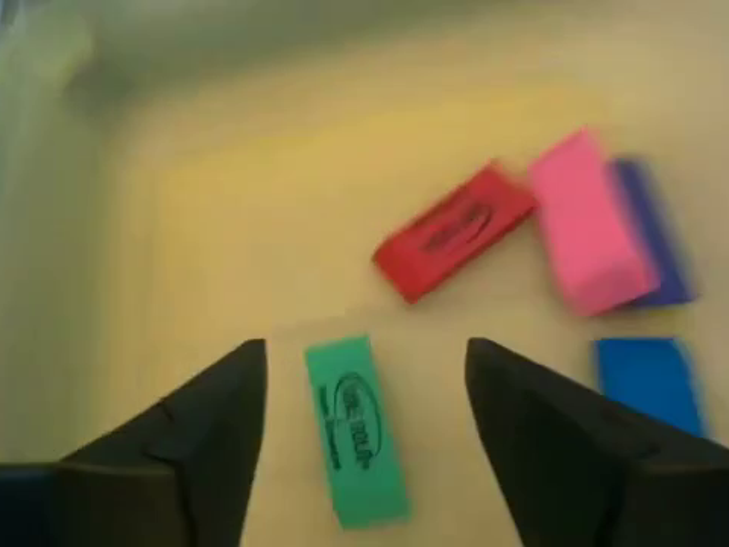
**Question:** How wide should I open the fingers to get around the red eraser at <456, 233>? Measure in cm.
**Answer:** 2 centimeters

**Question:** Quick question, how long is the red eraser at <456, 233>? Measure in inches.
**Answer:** 2 inches

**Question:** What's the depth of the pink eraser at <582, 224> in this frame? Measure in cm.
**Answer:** 14 centimeters

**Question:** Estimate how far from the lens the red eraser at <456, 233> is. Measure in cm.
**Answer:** 15 centimeters

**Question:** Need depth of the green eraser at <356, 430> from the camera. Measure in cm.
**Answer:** 13 centimeters

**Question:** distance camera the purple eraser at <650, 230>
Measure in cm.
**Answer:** 14 centimeters

